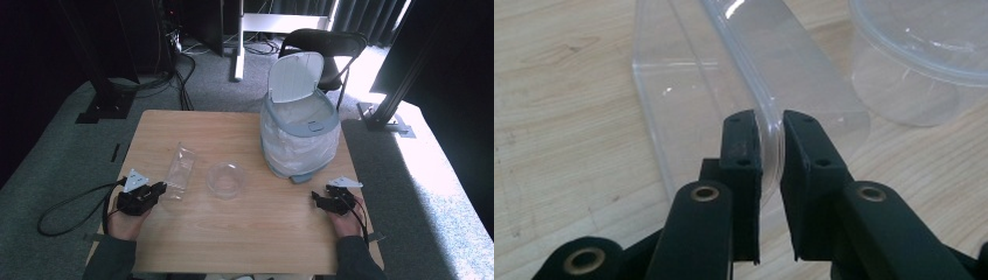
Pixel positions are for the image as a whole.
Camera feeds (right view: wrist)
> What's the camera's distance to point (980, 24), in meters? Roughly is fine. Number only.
0.23
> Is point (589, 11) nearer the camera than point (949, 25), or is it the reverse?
point (949, 25)
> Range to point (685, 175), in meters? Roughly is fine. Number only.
0.21
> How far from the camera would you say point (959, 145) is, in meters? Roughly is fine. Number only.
0.23
